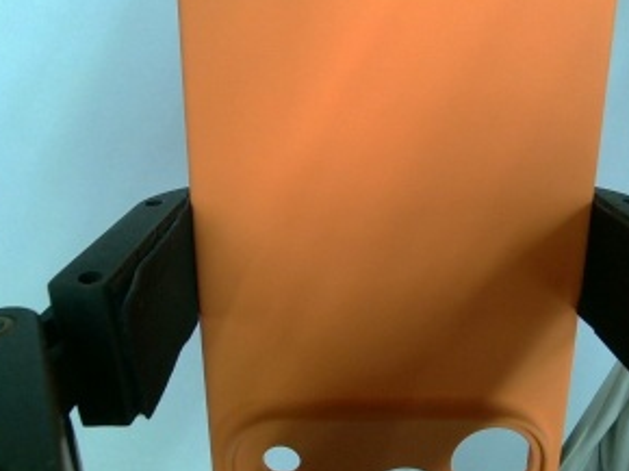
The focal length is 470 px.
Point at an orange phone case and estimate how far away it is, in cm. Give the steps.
Location: (398, 72)
Edge pixels: (196, 214), (586, 214)
Size in pixels = 586 − 196 = 390 px
Physical size ≈ 6.8 cm
Distance = focal length × physical size ÷ size in pixels = 470 × 6.8 ÷ 390 = 8.2 cm
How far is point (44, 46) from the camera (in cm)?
17.7
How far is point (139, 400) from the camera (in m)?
0.067
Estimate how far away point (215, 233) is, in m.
0.081
